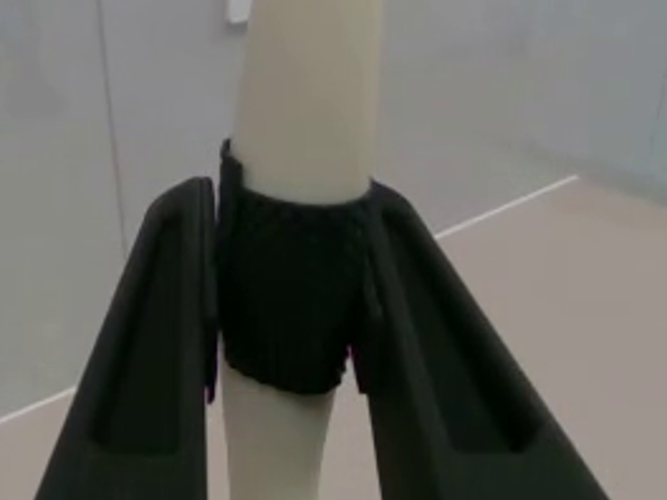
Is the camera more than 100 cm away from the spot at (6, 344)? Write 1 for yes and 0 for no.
0

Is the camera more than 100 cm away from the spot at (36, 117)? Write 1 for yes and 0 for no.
0

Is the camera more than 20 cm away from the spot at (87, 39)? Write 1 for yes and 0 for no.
1

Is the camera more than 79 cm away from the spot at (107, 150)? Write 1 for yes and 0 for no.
0

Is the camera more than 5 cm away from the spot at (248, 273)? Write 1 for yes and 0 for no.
1

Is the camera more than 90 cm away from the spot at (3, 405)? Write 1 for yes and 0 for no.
0

